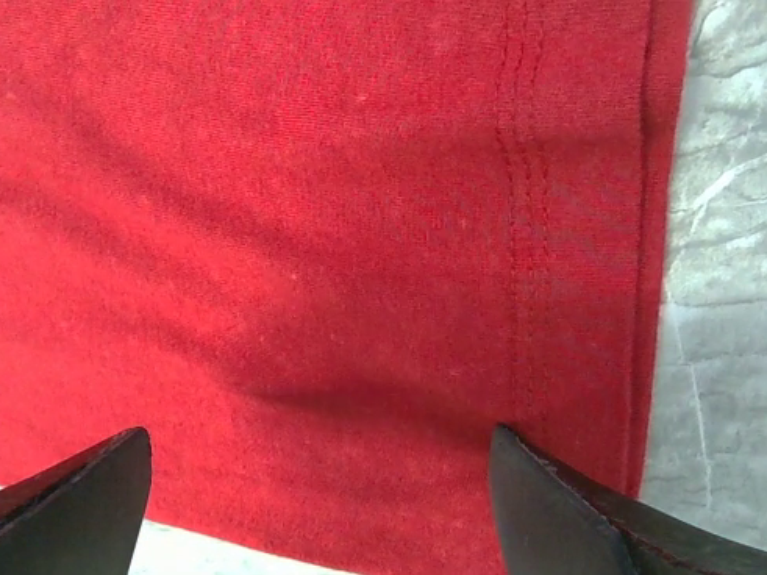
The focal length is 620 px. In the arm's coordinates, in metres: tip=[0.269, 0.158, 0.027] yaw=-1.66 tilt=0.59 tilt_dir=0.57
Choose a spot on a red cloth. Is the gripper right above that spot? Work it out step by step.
Red cloth: pixel (314, 238)
Where the gripper would land: (345, 412)
Error right in the picture ≈ -0.007 m
Error up in the picture ≈ 0.047 m
Picture right, in the arm's axes = (cos(yaw), sin(yaw)) = (cos(-1.66), sin(-1.66)) = (-0.089, -0.996)
Picture up, in the arm's axes = (-sin(yaw), cos(yaw)) = (0.996, -0.089)
Move = error right × picture right + error up × picture up = -0.007 × (-0.089, -0.996) + 0.047 × (0.996, -0.089) = (0.047, 0.003) m
Goal = tip + move = (0.269, 0.158) + (0.047, 0.003) = (0.316, 0.161) m
Length of the move = √(0.047² + 0.003²) = 0.047 m
Lined up (within 0.02 m)? 0.047 ≥ 0.02, so no
